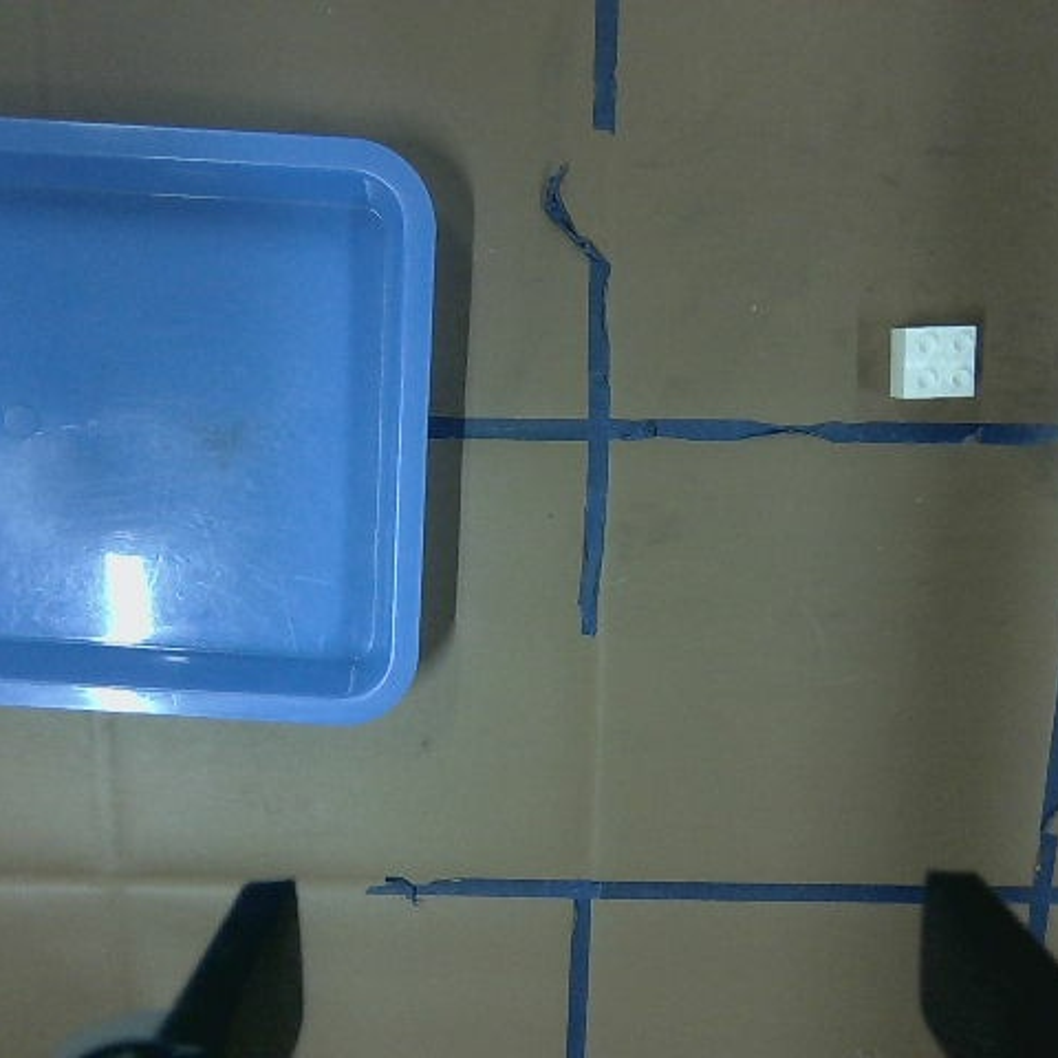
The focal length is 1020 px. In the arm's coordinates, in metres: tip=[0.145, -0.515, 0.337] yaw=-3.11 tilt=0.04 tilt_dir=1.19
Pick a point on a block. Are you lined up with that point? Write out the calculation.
Block: pixel (933, 358)
Where the gripper would land: (568, 556)
Error right in the picture ~ 0.166 m
Error up in the picture ~ 0.092 m
Picture right, in the arm's axes = (cos(yaw), sin(yaw)) = (cos(-3.11), sin(-3.11)) = (-1.000, -0.032)
Picture up, in the arm's axes = (-sin(yaw), cos(yaw)) = (0.032, -1.000)
Move = error right * picture right + error up * picture up = 0.166 * (-1.000, -0.032) + 0.092 * (0.032, -1.000) = (-0.163, -0.097) m
Target = tip + move = (0.145, -0.515) + (-0.163, -0.097) = (-0.018, -0.612) m
Length of the move = sqrt((-0.163)**2 + (-0.097)**2) = 0.190 m
Lined up (within 0.02 m)? 0.190 >= 0.02, so no
